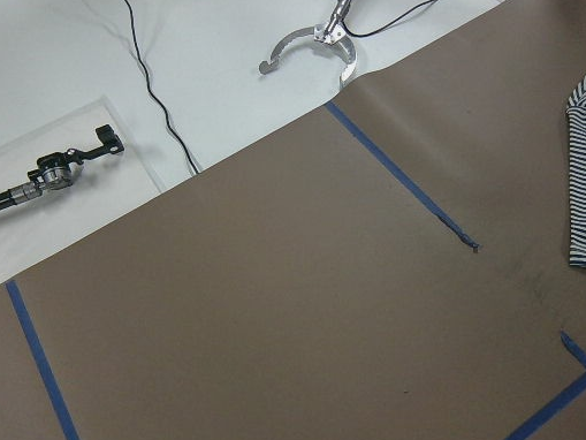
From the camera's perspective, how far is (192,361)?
0.493 m

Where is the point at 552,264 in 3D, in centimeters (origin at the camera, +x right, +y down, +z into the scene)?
(24.8, 4.2, 50.7)

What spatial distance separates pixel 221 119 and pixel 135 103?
14.4cm

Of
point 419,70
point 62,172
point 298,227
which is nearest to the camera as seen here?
point 298,227

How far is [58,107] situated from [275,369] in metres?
0.581

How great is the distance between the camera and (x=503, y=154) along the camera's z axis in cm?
58.0

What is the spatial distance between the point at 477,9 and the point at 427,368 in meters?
0.647

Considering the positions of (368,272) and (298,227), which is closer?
(368,272)

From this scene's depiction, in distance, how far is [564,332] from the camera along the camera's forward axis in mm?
472

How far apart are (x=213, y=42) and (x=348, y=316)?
571 mm

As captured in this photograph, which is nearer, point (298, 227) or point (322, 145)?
point (298, 227)

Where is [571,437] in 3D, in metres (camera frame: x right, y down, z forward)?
(0.226, 0.176, 0.426)

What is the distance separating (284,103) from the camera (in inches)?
31.39

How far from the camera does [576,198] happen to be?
0.542 metres

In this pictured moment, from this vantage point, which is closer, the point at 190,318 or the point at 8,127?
the point at 190,318

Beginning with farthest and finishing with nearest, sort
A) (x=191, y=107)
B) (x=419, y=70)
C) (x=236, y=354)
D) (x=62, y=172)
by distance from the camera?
(x=191, y=107), (x=62, y=172), (x=419, y=70), (x=236, y=354)

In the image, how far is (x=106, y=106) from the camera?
0.826m

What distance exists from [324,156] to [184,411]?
1.000 feet

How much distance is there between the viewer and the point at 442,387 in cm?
45.7

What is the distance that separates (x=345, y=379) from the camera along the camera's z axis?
46.9cm

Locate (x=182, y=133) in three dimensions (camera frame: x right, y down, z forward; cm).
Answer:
(-16.0, -12.6, 78.4)

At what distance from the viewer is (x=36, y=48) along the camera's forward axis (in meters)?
0.914

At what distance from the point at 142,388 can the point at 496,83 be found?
517 mm
